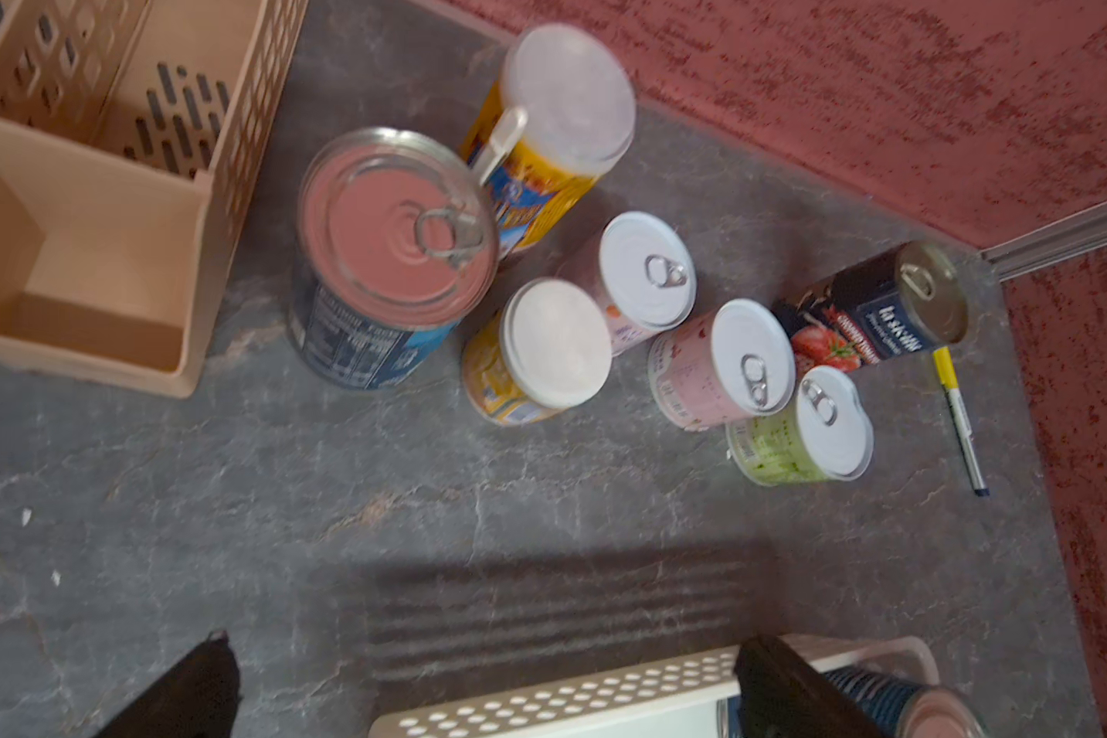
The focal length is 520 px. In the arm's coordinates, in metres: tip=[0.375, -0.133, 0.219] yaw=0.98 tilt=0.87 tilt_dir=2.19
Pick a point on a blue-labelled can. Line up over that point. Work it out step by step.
Blue-labelled can: at (396, 237)
Where the gripper would land: (338, 594)
Offset right in the picture ≈ -0.002 m
Offset up in the picture ≈ 0.136 m
Picture right, in the arm's axes = (cos(yaw), sin(yaw)) = (cos(0.98), sin(0.98)) = (0.557, 0.830)
Picture up, in the arm's axes = (-sin(yaw), cos(yaw)) = (-0.830, 0.557)
Move = offset right × picture right + offset up × picture up = -0.002 × (0.557, 0.830) + 0.136 × (-0.830, 0.557) = (-0.114, 0.074) m
Target = tip + move = (0.375, -0.133) + (-0.114, 0.074) = (0.261, -0.059) m
Length of the move = √((-0.114)² + 0.074²) = 0.136 m
Lined up already (within 0.02 m)? 0.136 ≥ 0.02, so no
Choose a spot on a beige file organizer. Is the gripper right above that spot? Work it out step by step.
Beige file organizer: at (5, 163)
Where the gripper would land: (338, 594)
Offset right in the picture ≈ -0.149 m
Offset up in the picture ≈ 0.153 m
Picture right, in the arm's axes = (cos(yaw), sin(yaw)) = (cos(0.98), sin(0.98)) = (0.557, 0.830)
Picture up, in the arm's axes = (-sin(yaw), cos(yaw)) = (-0.830, 0.557)
Move = offset right × picture right + offset up × picture up = -0.149 × (0.557, 0.830) + 0.153 × (-0.830, 0.557) = (-0.210, -0.038) m
Target = tip + move = (0.375, -0.133) + (-0.210, -0.038) = (0.165, -0.171) m
Length of the move = √((-0.210)² + (-0.038)²) = 0.213 m
Lined up (within 0.02 m)? 0.213 ≥ 0.02, so no
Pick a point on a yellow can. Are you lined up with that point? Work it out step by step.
Yellow can: at (561, 79)
Where the gripper would land: (338, 594)
Offset right in the picture ≈ 0.058 m
Offset up in the picture ≈ 0.200 m
Picture right, in the arm's axes = (cos(yaw), sin(yaw)) = (cos(0.98), sin(0.98)) = (0.557, 0.830)
Picture up, in the arm's axes = (-sin(yaw), cos(yaw)) = (-0.830, 0.557)
Move = offset right × picture right + offset up × picture up = 0.058 × (0.557, 0.830) + 0.200 × (-0.830, 0.557) = (-0.134, 0.160) m
Target = tip + move = (0.375, -0.133) + (-0.134, 0.160) = (0.241, 0.027) m
Length of the move = √((-0.134)² + 0.160²) = 0.209 m
Lined up (within 0.02 m)? 0.209 ≥ 0.02, so no
